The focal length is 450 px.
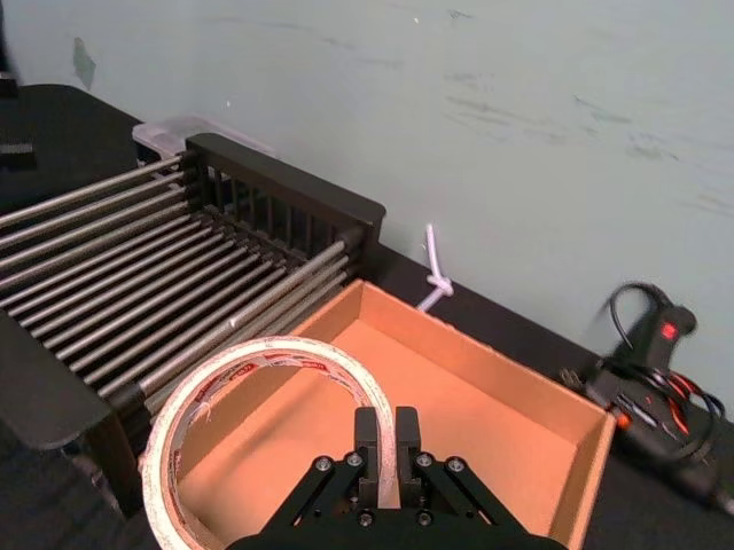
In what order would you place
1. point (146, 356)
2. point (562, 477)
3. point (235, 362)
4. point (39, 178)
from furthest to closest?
point (39, 178), point (146, 356), point (562, 477), point (235, 362)

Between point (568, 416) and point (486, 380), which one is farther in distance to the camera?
point (486, 380)

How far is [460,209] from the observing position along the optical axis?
40.0cm

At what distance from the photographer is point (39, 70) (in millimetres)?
819

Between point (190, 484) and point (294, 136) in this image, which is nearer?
point (190, 484)

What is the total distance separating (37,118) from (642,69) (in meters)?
0.748

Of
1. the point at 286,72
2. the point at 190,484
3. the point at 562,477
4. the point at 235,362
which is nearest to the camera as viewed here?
the point at 235,362

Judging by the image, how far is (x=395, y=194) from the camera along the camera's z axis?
1.434 feet

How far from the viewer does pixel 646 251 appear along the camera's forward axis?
32.4 cm

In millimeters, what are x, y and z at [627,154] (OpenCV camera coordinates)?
(174, -86, 302)

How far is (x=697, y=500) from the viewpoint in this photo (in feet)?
0.920

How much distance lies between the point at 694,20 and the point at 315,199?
260 millimetres

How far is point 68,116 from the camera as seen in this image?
65.9cm

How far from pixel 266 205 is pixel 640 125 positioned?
0.302 metres

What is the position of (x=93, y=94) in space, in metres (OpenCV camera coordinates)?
(-0.452, -0.307, 0.732)

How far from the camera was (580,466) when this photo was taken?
27.2 cm

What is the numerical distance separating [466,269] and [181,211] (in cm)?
28.2

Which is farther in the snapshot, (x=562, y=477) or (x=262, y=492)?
(x=562, y=477)

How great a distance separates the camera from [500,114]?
0.340 meters

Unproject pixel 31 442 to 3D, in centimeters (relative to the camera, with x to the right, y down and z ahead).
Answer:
(-13.6, 6.5, 18.0)

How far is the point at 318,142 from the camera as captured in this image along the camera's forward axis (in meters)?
0.468

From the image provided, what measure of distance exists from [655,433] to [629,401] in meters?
0.023

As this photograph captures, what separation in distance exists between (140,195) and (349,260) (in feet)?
0.658
